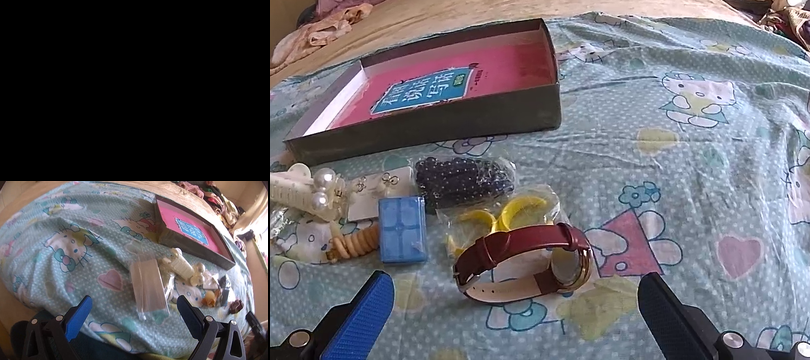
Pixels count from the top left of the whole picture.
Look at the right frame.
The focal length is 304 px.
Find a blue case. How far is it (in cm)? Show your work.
Pixel: (402, 229)
Endpoints: (400, 196), (404, 265)
Span in pixels = sqrt((404 - 400)^2 + (265 - 196)^2) = 69 px
Real span ≈ 4.4 cm
Depth = focal length * real span / span in pixels = 304 * 4.4 / 69 = 19.4 cm
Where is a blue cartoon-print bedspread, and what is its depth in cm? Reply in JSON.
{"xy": [690, 173], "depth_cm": 19.6}
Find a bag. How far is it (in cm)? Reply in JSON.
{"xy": [503, 212], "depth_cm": 20.5}
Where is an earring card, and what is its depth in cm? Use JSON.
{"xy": [378, 188], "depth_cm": 22.9}
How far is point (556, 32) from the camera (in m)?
0.418
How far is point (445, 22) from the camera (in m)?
0.580
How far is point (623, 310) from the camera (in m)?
0.149
